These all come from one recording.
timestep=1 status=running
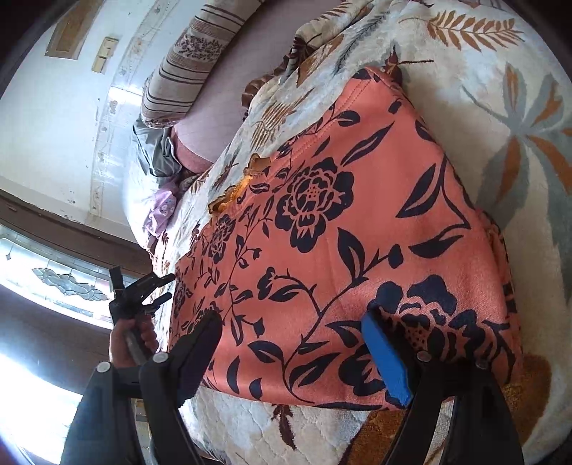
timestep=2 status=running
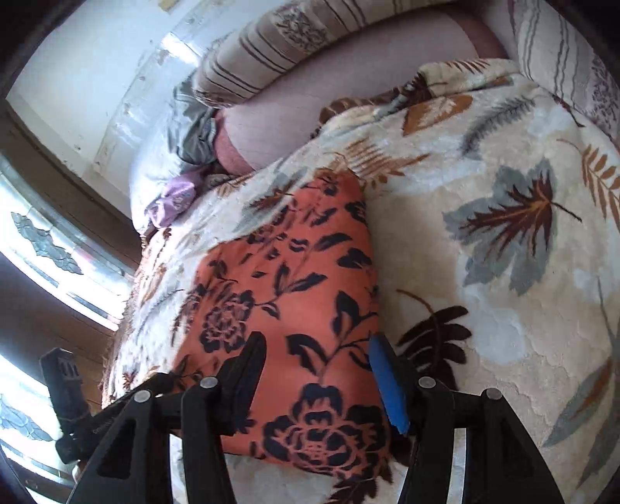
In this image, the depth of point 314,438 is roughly 11 cm.
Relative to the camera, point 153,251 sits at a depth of 69 cm.
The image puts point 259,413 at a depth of 13 cm.
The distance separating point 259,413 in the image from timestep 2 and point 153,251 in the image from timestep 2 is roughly 79 cm.
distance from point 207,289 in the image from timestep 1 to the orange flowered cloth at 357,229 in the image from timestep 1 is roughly 21 cm
